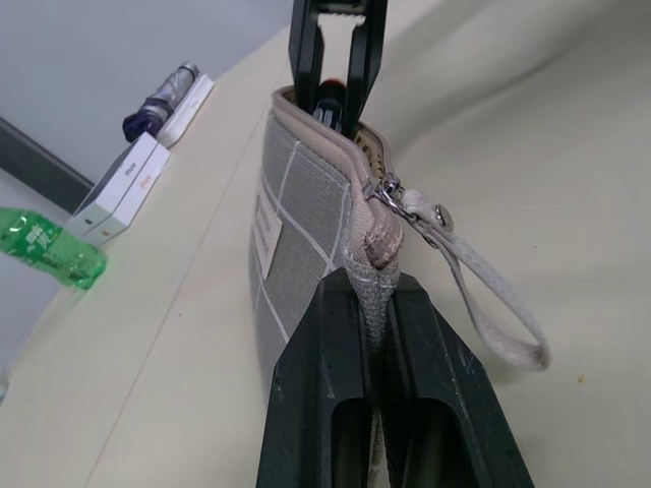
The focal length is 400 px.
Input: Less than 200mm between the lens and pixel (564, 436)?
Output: Yes.
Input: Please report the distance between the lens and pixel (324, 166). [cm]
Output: The distance between the lens and pixel (324, 166) is 11.7cm.
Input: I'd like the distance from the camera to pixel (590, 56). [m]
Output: Pixel (590, 56) has a depth from the camera of 0.198m.
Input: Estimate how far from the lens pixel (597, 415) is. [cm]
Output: Pixel (597, 415) sits 11.1cm from the camera.
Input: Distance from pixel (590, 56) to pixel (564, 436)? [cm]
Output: Straight-line distance, pixel (564, 436) to pixel (590, 56): 18.4cm.
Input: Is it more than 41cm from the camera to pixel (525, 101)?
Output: No.
